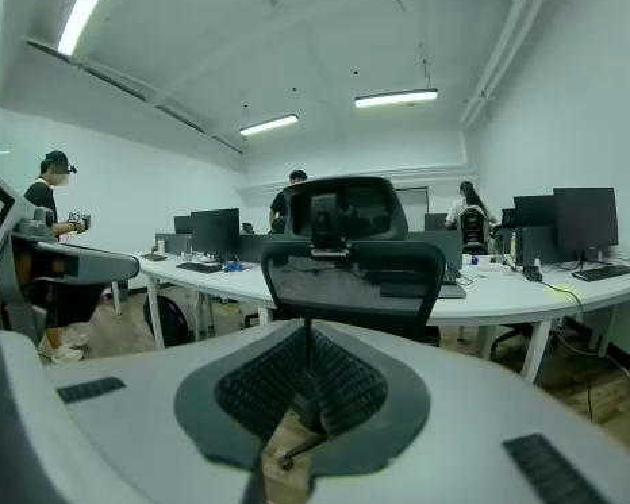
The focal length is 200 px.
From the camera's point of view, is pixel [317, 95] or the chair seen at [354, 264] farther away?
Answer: pixel [317, 95]
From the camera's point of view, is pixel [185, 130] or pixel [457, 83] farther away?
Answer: pixel [185, 130]
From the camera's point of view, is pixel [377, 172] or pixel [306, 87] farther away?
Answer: pixel [377, 172]
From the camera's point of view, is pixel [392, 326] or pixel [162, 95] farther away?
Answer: pixel [162, 95]
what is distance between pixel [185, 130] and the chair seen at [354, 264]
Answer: 4.78 metres
